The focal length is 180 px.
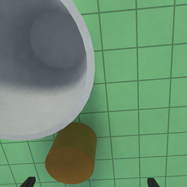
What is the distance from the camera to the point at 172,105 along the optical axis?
0.163 meters

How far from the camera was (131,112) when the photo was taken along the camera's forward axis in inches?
6.67

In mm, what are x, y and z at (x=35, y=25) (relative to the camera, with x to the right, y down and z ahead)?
(-45, -53, 143)

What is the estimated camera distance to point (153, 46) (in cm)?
14.5

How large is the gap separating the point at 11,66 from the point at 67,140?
0.071 meters

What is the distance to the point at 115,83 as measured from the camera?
0.523ft

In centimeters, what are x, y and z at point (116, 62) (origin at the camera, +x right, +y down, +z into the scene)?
(2.0, -2.6, 15.3)

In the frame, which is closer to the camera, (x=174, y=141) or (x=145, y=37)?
(x=145, y=37)

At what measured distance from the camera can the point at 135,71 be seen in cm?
15.4

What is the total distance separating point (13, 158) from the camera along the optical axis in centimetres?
20.2

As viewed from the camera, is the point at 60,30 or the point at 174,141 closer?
the point at 60,30

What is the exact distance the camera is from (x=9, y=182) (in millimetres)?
217

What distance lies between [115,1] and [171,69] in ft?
0.237

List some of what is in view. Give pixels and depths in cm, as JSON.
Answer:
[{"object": "cup", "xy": [33, 67], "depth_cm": 14.0}, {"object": "cylinder", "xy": [72, 154], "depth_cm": 14.6}]

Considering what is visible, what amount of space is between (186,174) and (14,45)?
21.0cm

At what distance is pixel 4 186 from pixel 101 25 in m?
0.213

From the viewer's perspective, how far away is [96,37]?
0.146 m
